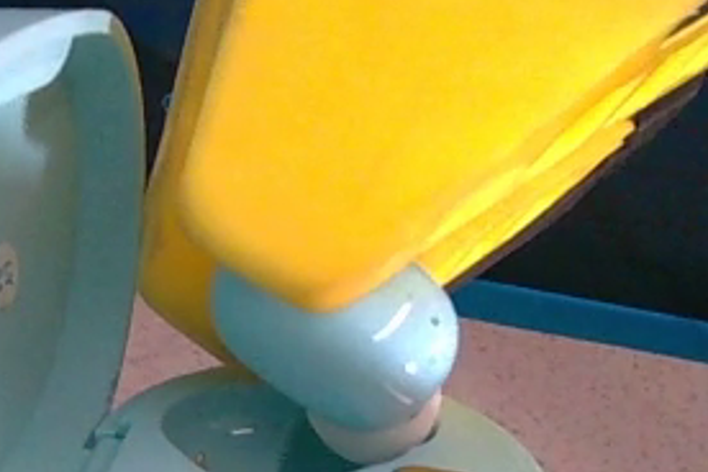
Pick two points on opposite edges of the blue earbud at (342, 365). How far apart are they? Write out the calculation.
True span ≈ 1.6 cm
Edge pixels: (248, 367), (453, 364)
Span in the image = √((453 - 248)² + (367 - 364)²) = 205 px
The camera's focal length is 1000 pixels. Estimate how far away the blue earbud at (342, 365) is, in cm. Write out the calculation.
Distance = focal length × true span / span in the image = 1000 × 1.6 / 205 = 7.8 cm
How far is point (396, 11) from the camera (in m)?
0.069
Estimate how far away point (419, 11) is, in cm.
6.9
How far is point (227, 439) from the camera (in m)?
0.084
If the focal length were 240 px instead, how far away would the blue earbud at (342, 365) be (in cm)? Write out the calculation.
Distance = focal length × true span / span in the image = 240 × 1.6 / 205 = 1.9 cm
